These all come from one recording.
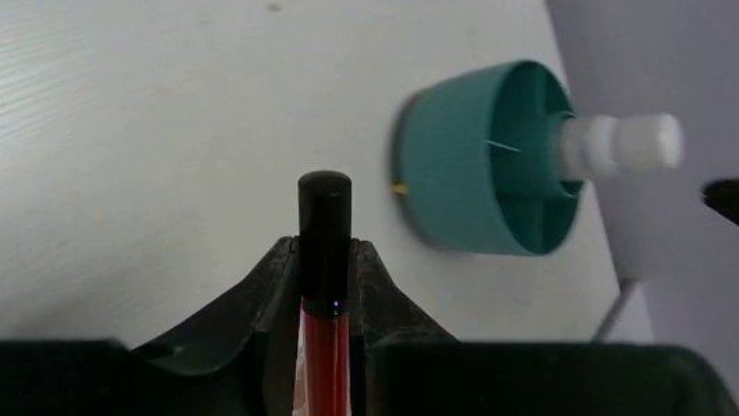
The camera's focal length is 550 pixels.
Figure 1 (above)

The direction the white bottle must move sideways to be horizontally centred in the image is left.
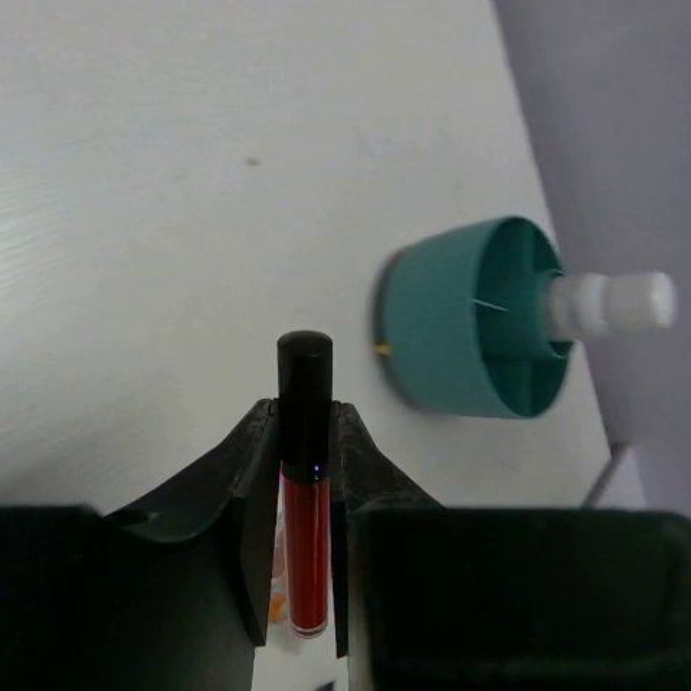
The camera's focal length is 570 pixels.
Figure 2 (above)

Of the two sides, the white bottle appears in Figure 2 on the right.
